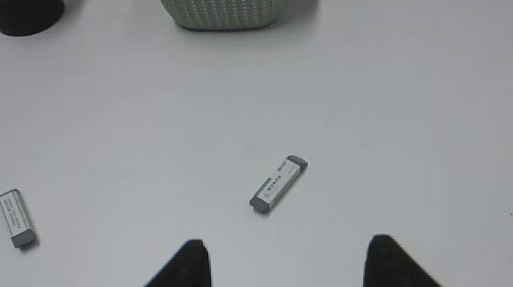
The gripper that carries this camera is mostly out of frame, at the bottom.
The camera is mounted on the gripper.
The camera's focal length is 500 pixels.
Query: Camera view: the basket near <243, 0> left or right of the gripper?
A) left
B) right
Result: A) left
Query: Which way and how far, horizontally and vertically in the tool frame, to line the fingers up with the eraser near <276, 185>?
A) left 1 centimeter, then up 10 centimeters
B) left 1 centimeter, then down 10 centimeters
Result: B) left 1 centimeter, then down 10 centimeters
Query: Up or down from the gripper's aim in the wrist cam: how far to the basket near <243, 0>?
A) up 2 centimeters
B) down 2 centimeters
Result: A) up 2 centimeters
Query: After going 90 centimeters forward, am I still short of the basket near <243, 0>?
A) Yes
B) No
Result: B) No
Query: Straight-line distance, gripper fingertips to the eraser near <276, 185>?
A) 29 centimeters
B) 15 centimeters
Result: A) 29 centimeters
